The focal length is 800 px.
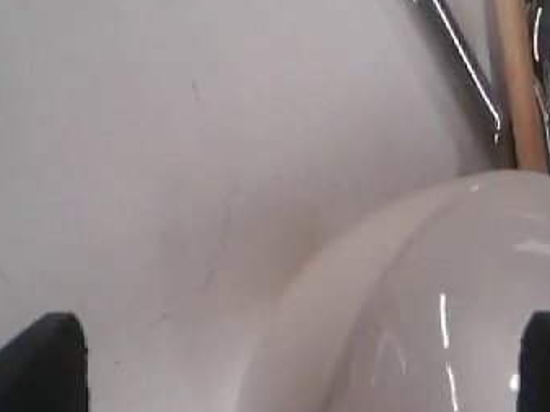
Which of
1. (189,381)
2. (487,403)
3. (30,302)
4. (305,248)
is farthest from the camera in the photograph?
(487,403)

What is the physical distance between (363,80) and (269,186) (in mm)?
43

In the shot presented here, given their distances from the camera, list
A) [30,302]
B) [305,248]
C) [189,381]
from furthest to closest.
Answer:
[305,248] > [189,381] > [30,302]

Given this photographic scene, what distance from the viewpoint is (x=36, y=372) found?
0.326 feet

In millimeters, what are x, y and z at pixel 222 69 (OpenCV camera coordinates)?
(-12, -31, 181)

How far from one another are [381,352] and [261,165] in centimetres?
5.5

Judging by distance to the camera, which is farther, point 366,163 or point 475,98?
point 475,98

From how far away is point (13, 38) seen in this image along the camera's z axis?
0.497 ft

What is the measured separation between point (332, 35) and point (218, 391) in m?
0.09

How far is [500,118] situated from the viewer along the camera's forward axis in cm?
23.7

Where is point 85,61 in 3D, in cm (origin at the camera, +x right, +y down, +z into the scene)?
(-3.8, -2.9, 16.1)

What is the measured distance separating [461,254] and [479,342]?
26 millimetres

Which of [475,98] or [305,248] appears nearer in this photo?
[305,248]

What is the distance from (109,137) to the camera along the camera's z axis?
165 mm

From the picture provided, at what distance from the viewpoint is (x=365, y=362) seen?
197 mm

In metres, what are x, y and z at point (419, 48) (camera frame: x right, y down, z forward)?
(0.041, -0.044, 0.222)

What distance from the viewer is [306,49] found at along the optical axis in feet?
0.65

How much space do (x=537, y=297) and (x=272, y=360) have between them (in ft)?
0.27

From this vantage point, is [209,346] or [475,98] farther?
[475,98]

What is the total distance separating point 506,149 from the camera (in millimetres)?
243

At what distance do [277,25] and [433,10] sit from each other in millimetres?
54

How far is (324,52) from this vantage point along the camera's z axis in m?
0.20

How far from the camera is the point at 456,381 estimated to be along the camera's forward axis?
0.21m
